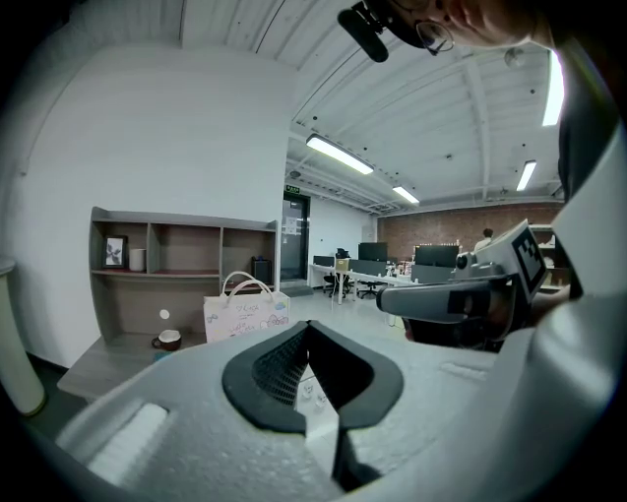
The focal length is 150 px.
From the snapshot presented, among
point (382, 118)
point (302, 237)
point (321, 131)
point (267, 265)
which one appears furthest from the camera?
point (302, 237)

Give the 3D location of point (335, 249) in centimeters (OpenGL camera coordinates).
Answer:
(66.2, 4.5, -448.9)

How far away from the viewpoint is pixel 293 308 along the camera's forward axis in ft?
9.238

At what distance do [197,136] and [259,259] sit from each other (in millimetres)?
761

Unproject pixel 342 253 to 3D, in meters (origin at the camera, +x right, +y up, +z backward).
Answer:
(0.822, -0.071, -4.218)

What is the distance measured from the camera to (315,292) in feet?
12.970

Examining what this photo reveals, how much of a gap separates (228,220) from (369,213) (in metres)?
5.451

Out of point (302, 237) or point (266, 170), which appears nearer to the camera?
point (266, 170)

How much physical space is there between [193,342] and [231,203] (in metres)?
0.706

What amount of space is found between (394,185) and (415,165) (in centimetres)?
76.4

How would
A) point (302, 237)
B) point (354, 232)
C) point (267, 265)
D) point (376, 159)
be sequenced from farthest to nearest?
point (354, 232)
point (302, 237)
point (376, 159)
point (267, 265)

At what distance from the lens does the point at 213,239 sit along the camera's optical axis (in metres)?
0.650

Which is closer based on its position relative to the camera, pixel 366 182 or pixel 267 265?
pixel 267 265

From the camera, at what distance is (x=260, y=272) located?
0.706 meters

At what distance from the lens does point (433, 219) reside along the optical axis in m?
3.926

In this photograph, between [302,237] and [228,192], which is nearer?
[228,192]

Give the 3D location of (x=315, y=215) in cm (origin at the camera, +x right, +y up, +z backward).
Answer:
(5.7, 101.9, -411.0)

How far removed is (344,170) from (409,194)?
1628 mm

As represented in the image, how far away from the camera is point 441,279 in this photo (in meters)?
1.554

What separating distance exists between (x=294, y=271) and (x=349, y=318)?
6.446 ft

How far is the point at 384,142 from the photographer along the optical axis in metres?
1.883

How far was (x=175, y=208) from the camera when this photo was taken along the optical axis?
1.725ft

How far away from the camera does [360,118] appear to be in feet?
4.873
